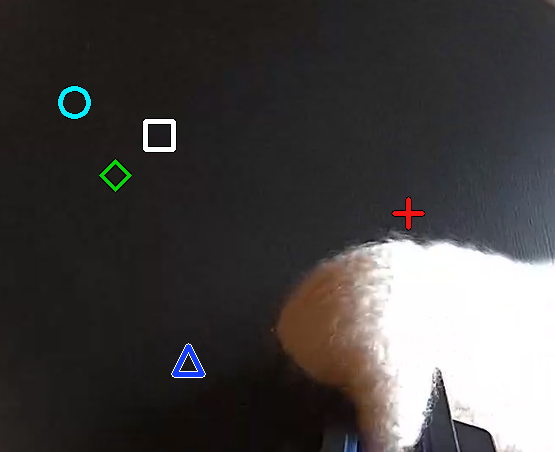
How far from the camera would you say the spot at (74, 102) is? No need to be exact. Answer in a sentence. From the look of it, the spot at (74, 102) is 23 cm from the camera.
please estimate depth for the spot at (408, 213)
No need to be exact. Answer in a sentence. From the look of it, the spot at (408, 213) is 21 cm from the camera.
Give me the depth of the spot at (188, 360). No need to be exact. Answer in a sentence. Looking through the camera, the spot at (188, 360) is about 17 cm away.
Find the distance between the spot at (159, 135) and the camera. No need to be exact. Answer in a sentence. From the viewpoint of this photo, the spot at (159, 135) is 22 cm away.
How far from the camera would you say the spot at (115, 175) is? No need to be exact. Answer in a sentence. The distance from the camera to the spot at (115, 175) is 21 cm.
